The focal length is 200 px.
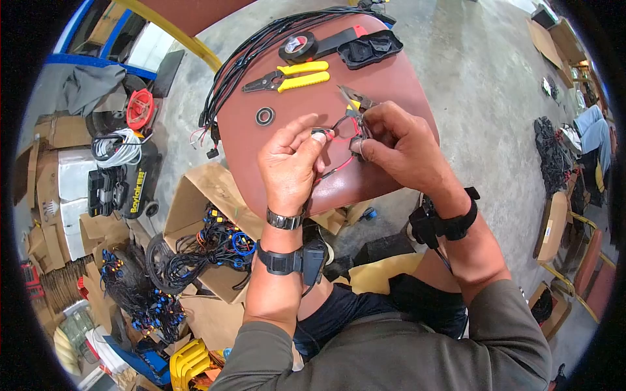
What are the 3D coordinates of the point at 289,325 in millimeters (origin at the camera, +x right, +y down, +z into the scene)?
(-51, 223, 300)

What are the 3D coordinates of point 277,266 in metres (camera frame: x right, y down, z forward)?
(-0.058, 0.097, 0.274)

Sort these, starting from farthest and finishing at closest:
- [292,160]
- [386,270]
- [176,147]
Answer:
[176,147]
[386,270]
[292,160]

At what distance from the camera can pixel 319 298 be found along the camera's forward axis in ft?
1.273

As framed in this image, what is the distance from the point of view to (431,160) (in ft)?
0.649

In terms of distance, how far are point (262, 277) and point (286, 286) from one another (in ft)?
0.133

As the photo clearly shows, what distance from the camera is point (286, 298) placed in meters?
0.290

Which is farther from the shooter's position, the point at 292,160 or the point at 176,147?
the point at 176,147

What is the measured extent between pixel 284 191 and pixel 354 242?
62.1 centimetres

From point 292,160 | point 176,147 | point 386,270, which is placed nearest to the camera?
point 292,160

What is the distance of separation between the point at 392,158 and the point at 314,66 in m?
0.216

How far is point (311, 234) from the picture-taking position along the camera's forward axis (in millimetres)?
765

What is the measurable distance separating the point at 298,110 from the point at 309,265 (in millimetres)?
248

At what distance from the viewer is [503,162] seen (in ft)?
2.037

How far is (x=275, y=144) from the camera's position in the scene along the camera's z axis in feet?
0.766

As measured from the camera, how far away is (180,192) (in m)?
0.600

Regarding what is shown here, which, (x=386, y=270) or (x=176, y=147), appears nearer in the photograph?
(x=386, y=270)

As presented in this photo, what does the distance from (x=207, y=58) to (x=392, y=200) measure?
78.3cm

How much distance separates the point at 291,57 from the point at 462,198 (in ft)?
1.094

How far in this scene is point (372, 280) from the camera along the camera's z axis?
20.22 inches

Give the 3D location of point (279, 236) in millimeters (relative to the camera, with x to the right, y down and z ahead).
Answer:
(-52, 51, 265)

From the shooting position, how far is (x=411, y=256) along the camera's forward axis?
51.7 cm
